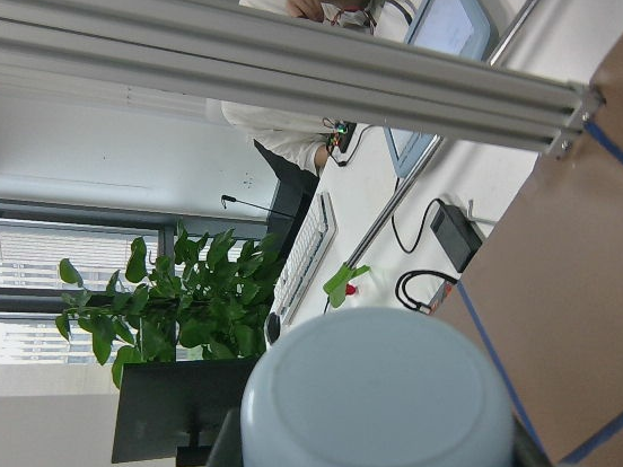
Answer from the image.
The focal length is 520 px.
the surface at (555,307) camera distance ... 498 millimetres
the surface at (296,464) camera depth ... 102 millimetres
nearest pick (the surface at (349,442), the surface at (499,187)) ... The surface at (349,442)
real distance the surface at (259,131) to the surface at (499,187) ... 1081 millimetres
